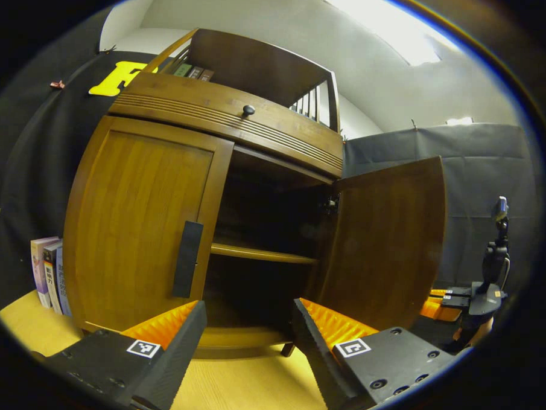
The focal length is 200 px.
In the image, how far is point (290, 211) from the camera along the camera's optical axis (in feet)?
2.035

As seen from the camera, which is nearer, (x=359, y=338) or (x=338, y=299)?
(x=359, y=338)

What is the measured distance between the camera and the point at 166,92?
0.954ft

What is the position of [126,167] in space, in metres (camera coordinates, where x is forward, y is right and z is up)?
(0.255, -0.247, 0.076)

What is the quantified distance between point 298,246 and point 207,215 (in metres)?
0.299

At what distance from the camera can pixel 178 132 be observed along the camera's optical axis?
0.297m

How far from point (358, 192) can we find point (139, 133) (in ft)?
1.496

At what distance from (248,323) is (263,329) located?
53 mm

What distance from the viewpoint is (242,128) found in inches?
14.10

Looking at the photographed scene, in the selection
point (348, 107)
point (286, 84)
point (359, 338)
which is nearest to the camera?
point (359, 338)

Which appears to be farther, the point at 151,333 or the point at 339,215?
the point at 339,215

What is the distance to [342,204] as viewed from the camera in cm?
42.2

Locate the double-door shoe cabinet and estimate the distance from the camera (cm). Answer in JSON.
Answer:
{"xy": [225, 120], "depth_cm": 34.4}

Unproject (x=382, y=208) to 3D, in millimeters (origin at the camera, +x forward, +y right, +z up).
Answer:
(332, 213, -5)

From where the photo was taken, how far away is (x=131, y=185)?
0.850ft

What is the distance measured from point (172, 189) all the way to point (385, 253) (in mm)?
398

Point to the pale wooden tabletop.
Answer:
[238, 395]

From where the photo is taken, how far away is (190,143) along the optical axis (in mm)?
309

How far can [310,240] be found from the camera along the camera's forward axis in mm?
489
